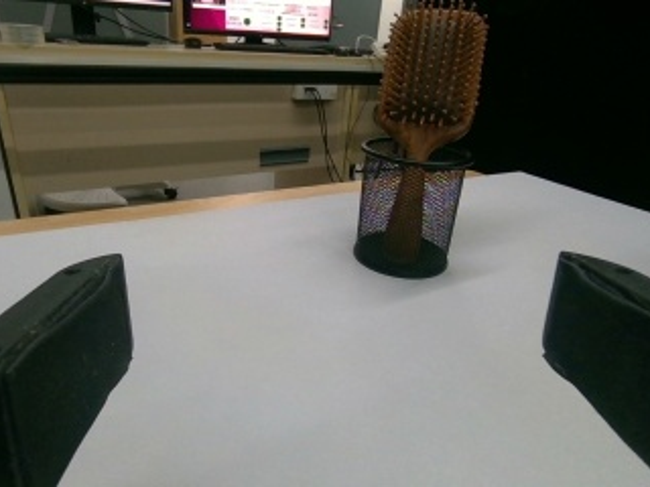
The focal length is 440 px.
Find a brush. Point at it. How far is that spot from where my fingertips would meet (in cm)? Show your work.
Where the fingertips would meet: pixel (326, 272), depth ~ 11.4 cm
Brush: pixel (439, 31), depth ~ 36.9 cm
Ahead = object depth - fingertip depth = 36.9 - 11.4 = 25.5 cm
Right of the fingertips ~ 11.7 cm
Down from the fingertips ~ -18.6 cm
Distance = sqrt(ahead**2 + right**2 + down**2) = sqrt(25.5**2 + 11.7**2 + (-18.6)**2) = 33.7 cm
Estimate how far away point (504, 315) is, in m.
0.320
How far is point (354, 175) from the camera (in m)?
1.825
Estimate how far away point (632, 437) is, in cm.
7.2
